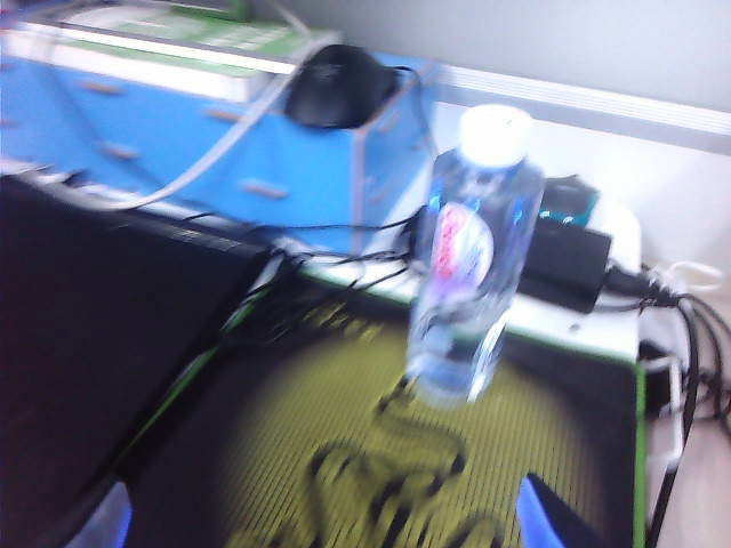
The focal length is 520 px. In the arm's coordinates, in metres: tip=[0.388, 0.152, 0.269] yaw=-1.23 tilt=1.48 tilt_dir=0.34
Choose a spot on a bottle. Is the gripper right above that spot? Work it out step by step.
Bottle: pixel (475, 231)
Where the gripper would land: below the picture
Error right in the picture ≈ 0.057 m
Error up in the picture ≈ 0.161 m
Picture right, in the arm's axes = (cos(yaw), sin(yaw)) = (cos(-1.23), sin(-1.23)) = (0.334, -0.942)
Picture up, in the arm's axes = (-sin(yaw), cos(yaw)) = (0.942, 0.334)
Move = error right · picture right + error up · picture up = 0.057 · (0.334, -0.942) + 0.161 · (0.942, 0.334) = (0.171, 0.000) m
New position = tip + move = (0.388, 0.152) + (0.171, 0.000) = (0.559, 0.152) m
Distance to move = √(0.171² + 0.000²) = 0.171 m
Lined up (within 0.02 m)? 0.171 ≥ 0.02, so no
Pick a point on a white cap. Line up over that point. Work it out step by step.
White cap: pixel (493, 130)
Where the gripper would land: below the picture
Error right in the picture ≈ 0.062 m
Error up in the picture ≈ 0.181 m
Picture right, in the arm's axes = (cos(yaw), sin(yaw)) = (cos(-1.23), sin(-1.23)) = (0.334, -0.942)
Picture up, in the arm's axes = (-sin(yaw), cos(yaw)) = (0.942, 0.334)
Move = error right · picture right + error up · picture up = 0.062 · (0.334, -0.942) + 0.181 · (0.942, 0.334) = (0.191, 0.002) m
New position = tip + move = (0.388, 0.152) + (0.191, 0.002) = (0.579, 0.154) m
Distance to move = √(0.191² + 0.002²) = 0.191 m
Lined up already (within 0.02 m)? 0.191 ≥ 0.02, so no
